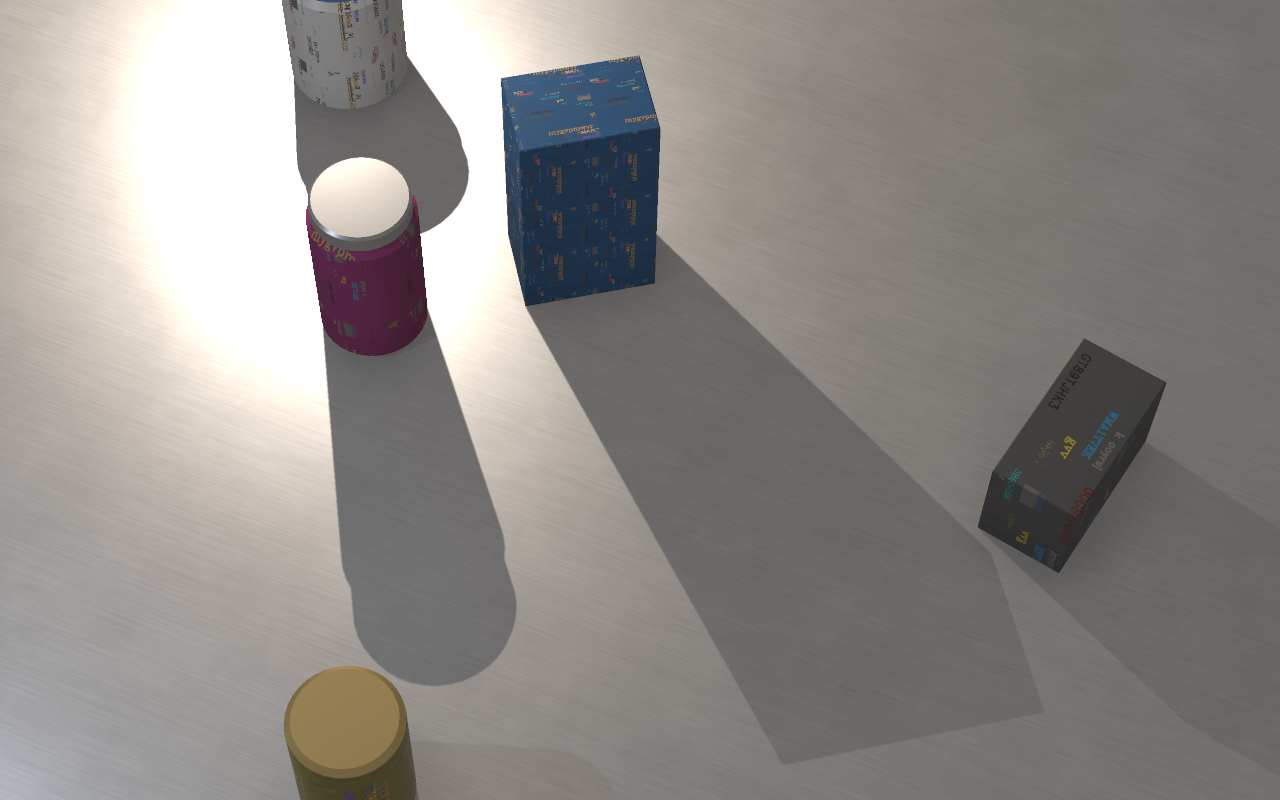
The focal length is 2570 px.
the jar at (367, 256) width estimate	0.07 metres
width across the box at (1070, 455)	0.08 metres
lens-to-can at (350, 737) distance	1.54 metres
